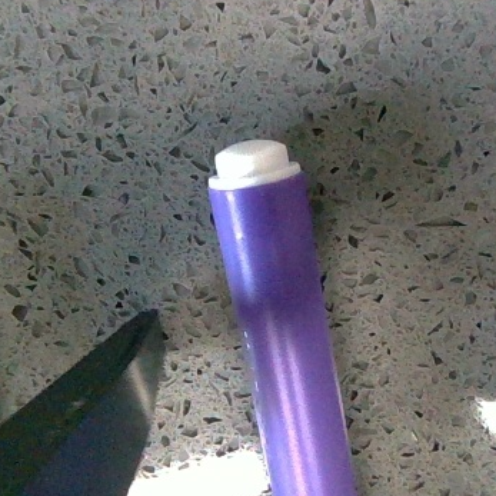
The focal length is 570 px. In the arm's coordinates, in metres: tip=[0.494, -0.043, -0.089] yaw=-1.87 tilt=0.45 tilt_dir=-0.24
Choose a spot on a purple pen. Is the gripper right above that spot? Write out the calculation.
Purple pen: pixel (262, 215)
Spot straight below the gripper: (361, 331)
Error right in the image ≈ -0.016 m
Error up in the image ≈ 0.022 m
Image right, in the arm's axes = (cos(yaw), sin(yaw)) = (cos(-1.87), sin(-1.87)) = (-0.295, -0.956)
Image up, in the arm's axes = (-sin(yaw), cos(yaw)) = (0.956, -0.295)
Move = error right · image right + error up · image up = -0.016 · (-0.295, -0.956) + 0.022 · (0.956, -0.295) = (0.026, 0.009) m
Target = tip + move = (0.494, -0.043) + (0.026, 0.009) = (0.520, -0.034) m
Length of the move = √(0.026² + 0.009²) = 0.028 m
Lined up (within 0.02 m)? 0.028 ≥ 0.02, so no
